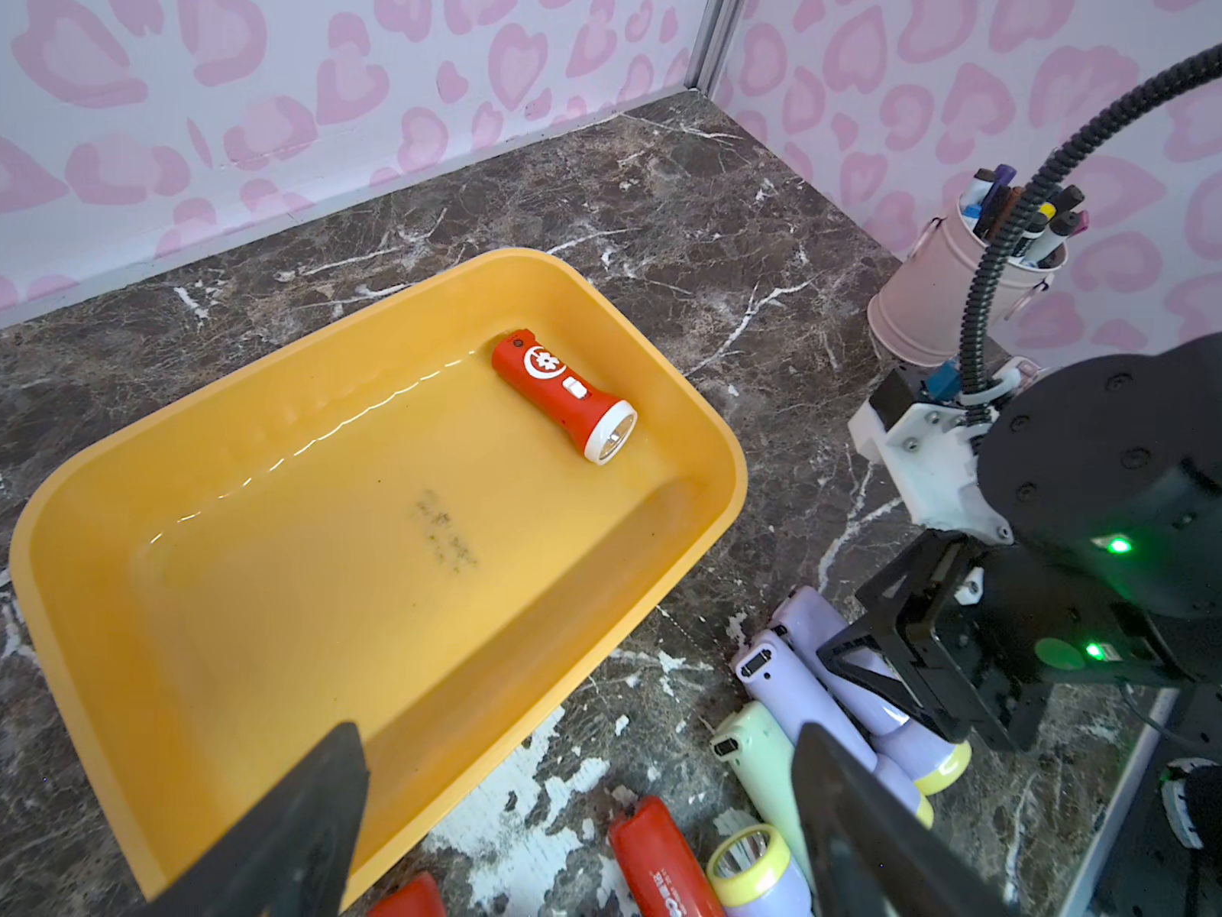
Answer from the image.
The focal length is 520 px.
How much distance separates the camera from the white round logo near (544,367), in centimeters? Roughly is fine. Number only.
38
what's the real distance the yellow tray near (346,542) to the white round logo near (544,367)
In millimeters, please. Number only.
175
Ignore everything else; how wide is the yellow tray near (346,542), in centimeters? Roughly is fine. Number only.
25
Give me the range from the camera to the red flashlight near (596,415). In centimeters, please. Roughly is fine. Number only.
36
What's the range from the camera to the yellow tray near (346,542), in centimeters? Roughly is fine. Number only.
33
